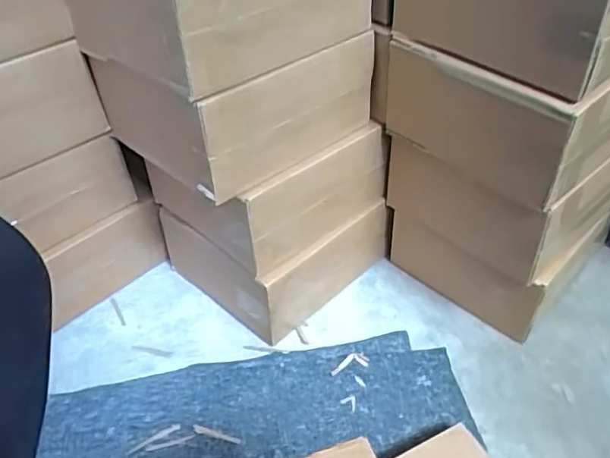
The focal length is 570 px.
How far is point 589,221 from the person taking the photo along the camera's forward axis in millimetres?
741

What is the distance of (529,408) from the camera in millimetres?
726

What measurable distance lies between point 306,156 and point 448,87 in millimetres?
175

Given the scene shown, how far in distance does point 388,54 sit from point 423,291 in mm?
357

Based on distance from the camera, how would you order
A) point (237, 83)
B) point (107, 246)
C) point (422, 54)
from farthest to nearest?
point (107, 246) → point (422, 54) → point (237, 83)

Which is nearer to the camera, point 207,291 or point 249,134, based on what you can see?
point 249,134

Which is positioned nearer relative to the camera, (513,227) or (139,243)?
(513,227)

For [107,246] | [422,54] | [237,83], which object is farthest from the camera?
[107,246]

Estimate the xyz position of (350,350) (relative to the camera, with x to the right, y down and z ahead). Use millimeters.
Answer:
(61, 164, 768)

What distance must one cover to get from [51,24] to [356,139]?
1.284 feet

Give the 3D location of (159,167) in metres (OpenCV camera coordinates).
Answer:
(-0.174, -0.073, 0.683)

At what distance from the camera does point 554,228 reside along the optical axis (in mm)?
660

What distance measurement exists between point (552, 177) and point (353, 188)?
0.252 meters

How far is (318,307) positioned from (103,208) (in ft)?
1.082

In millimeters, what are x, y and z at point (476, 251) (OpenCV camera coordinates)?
(225, 29, 747)

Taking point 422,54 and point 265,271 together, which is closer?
point 422,54

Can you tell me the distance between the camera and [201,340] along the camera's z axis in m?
0.800

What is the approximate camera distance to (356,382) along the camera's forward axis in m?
0.724

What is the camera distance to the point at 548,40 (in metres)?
0.551

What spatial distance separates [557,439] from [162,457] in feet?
1.557

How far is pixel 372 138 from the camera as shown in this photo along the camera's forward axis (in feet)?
2.408

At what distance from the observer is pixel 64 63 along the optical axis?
0.638 meters

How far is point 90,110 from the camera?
69.8 cm
